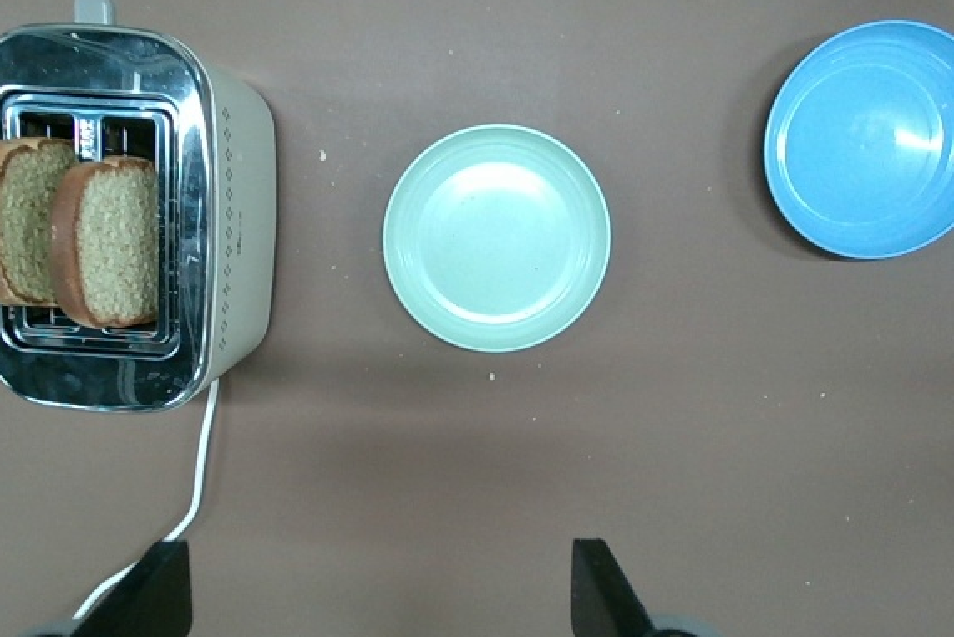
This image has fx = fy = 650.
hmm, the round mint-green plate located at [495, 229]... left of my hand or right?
right
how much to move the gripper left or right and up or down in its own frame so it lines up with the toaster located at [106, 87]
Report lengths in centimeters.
18.7 cm to the left, 17.7 cm up
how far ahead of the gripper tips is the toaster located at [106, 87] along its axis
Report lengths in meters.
approx. 0.249 m
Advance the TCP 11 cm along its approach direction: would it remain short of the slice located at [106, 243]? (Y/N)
Y
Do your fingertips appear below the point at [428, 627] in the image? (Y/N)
N
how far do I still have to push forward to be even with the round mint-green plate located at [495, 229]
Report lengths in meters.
approx. 0.427 m
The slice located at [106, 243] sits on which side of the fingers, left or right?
left
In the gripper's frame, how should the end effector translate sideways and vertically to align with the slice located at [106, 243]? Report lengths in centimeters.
18.3 cm to the left, 8.1 cm up
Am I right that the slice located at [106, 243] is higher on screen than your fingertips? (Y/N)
Y
